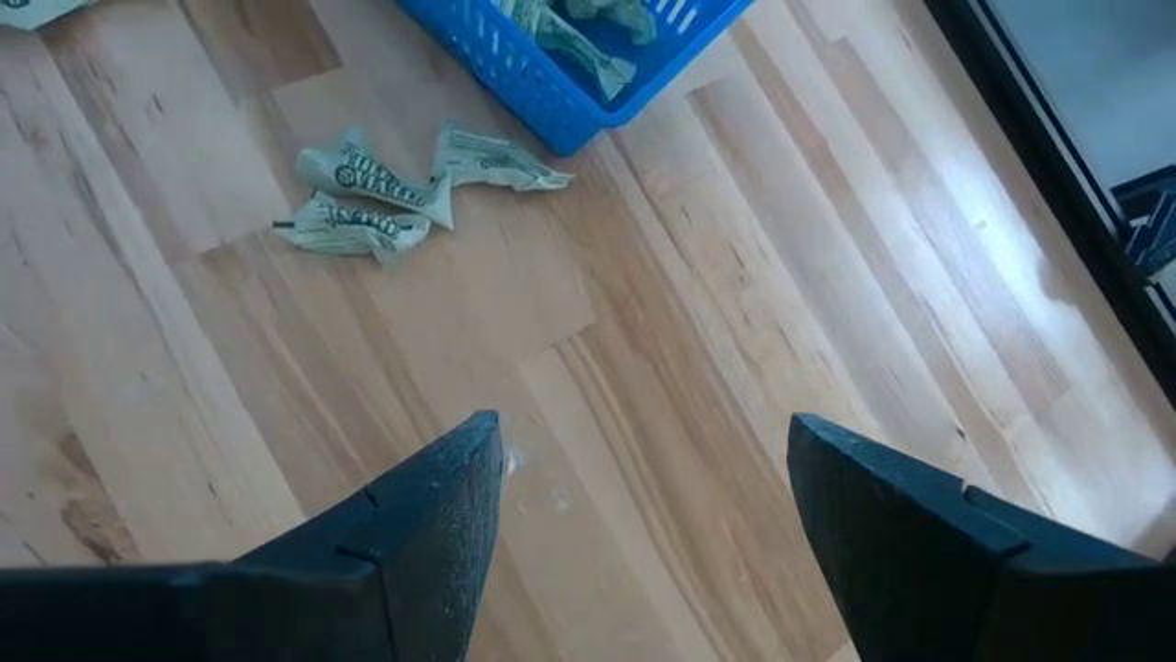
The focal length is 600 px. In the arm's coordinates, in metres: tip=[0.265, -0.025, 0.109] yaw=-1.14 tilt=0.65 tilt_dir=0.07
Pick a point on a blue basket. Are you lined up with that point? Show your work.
Blue basket: at (544, 91)
Where the gripper would land, going straight down: (540, 456)
Offset right in the image ≈ -0.008 m
Offset up in the image ≈ 0.133 m
Image right, in the arm's axes = (cos(yaw), sin(yaw)) = (cos(-1.14), sin(-1.14)) = (0.418, -0.909)
Image up, in the arm's axes = (-sin(yaw), cos(yaw)) = (0.909, 0.418)
Move = offset right · image right + offset up · image up = -0.008 · (0.418, -0.909) + 0.133 · (0.909, 0.418) = (0.118, 0.063) m
Target = tip + move = (0.265, -0.025) + (0.118, 0.063) = (0.383, 0.038) m
Distance to move = √(0.118² + 0.063²) = 0.134 m
Lined up (within 0.02 m)? 0.134 ≥ 0.02, so no
